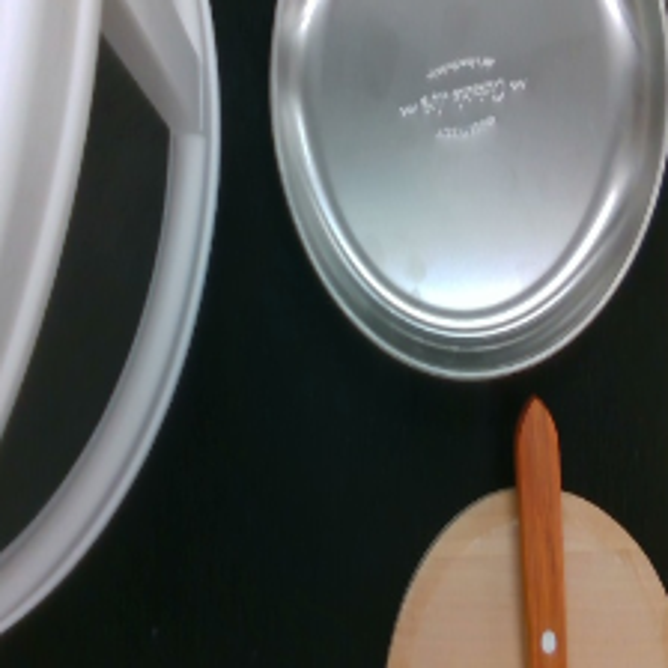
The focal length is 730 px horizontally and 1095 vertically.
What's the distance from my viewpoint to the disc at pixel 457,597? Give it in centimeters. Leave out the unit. 31.4
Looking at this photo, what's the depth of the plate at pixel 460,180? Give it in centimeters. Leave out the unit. 31.8
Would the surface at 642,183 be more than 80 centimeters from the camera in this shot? no
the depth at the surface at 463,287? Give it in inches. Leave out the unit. 12.5
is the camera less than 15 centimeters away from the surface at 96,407 no
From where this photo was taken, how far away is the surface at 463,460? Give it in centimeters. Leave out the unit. 31.8
